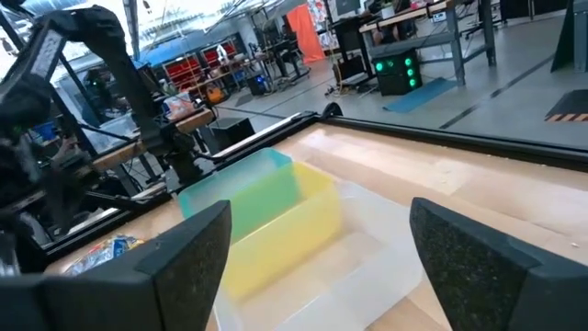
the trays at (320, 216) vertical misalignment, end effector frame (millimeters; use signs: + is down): 123
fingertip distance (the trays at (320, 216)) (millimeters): 246
